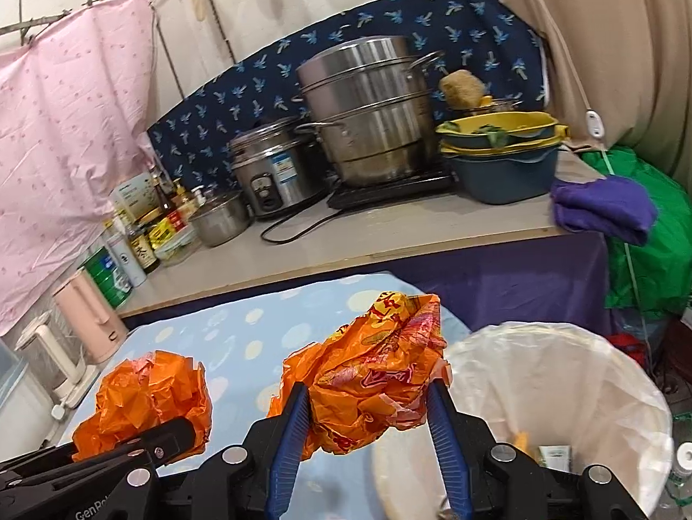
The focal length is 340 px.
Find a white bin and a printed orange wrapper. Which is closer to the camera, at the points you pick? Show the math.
White bin: at (638, 405), depth ≈ 20.8 cm
Printed orange wrapper: at (379, 372), depth ≈ 10.7 cm
Comparison: 10.7 < 20.8
Answer: printed orange wrapper
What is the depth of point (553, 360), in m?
0.31
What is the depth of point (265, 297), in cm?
58.2
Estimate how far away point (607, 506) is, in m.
0.05
